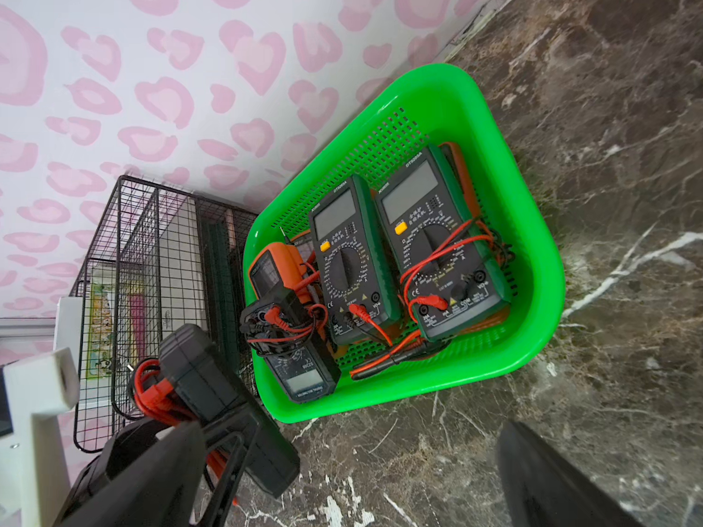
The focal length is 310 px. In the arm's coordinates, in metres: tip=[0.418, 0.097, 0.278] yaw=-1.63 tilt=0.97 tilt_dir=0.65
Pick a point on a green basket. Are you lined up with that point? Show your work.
Green basket: pixel (431, 106)
Spot straight below the gripper: (550, 373)
Offset right in the image ≈ -0.061 m
Offset up in the image ≈ 0.242 m
Image right, in the arm's axes = (cos(yaw), sin(yaw)) = (cos(-1.63), sin(-1.63)) = (-0.059, -0.998)
Image up, in the arm's axes = (-sin(yaw), cos(yaw)) = (0.998, -0.059)
Move = offset right × image right + offset up × image up = -0.061 × (-0.059, -0.998) + 0.242 × (0.998, -0.059) = (0.245, 0.047) m
New position = tip + move = (0.418, 0.097) + (0.245, 0.047) = (0.663, 0.144) m
Length of the move = √(0.245² + 0.047²) = 0.249 m
Lined up (within 0.02 m)? 0.249 ≥ 0.02, so no
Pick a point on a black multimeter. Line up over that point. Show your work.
Black multimeter: pixel (353, 263)
Spot straight below the gripper: (550, 373)
Offset right in the image ≈ -0.147 m
Offset up in the image ≈ 0.098 m
Image right, in the arm's axes = (cos(yaw), sin(yaw)) = (cos(-1.63), sin(-1.63)) = (-0.059, -0.998)
Image up, in the arm's axes = (-sin(yaw), cos(yaw)) = (0.998, -0.059)
Move = offset right × image right + offset up × image up = -0.147 × (-0.059, -0.998) + 0.098 × (0.998, -0.059) = (0.106, 0.141) m
New position = tip + move = (0.418, 0.097) + (0.106, 0.141) = (0.524, 0.238) m
Length of the move = √(0.106² + 0.141²) = 0.176 m
Lined up already (within 0.02 m)? 0.176 ≥ 0.02, so no
